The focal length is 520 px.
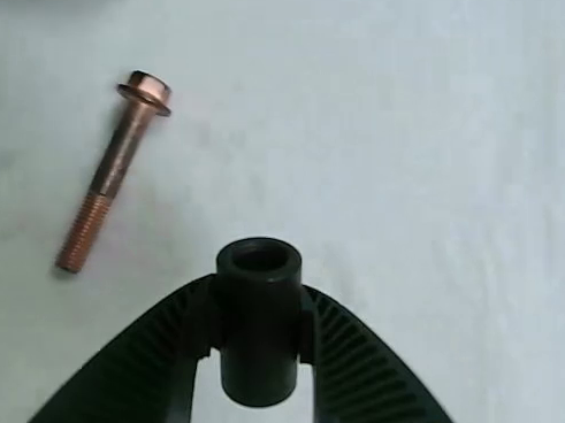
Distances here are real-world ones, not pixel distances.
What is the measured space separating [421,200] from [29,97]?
15.0 centimetres

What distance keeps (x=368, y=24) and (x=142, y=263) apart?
0.124 m

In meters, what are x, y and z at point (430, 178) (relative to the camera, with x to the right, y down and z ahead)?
(0.055, -0.012, 0.192)

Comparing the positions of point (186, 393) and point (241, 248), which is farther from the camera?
point (241, 248)

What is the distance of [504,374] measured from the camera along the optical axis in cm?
18.3

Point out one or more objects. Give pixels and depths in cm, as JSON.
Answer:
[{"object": "loose bolt", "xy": [115, 171], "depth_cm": 18.3}, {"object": "black sleeve", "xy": [260, 370], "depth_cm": 12.8}]

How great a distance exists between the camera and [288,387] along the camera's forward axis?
135mm

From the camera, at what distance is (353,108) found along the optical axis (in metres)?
0.196

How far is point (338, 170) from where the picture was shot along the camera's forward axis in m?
0.192

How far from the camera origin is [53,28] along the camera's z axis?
19.8cm

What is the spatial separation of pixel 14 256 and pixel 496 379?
17.6cm

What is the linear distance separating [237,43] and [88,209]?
0.273 feet

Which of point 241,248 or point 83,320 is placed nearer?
point 241,248

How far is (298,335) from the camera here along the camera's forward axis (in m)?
0.129

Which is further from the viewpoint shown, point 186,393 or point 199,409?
point 199,409

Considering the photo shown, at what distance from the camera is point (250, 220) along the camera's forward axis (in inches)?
7.43

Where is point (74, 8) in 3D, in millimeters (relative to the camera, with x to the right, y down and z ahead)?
(-79, -77, 199)

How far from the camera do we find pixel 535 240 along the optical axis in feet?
0.623
